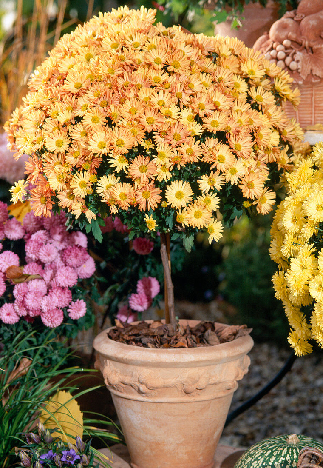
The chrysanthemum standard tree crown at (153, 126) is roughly 0.5 m across.
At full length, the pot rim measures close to 0.3 m.
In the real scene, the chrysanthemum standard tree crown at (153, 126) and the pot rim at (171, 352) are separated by 0.4 m, point to point.
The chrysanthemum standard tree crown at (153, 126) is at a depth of 1.1 m.
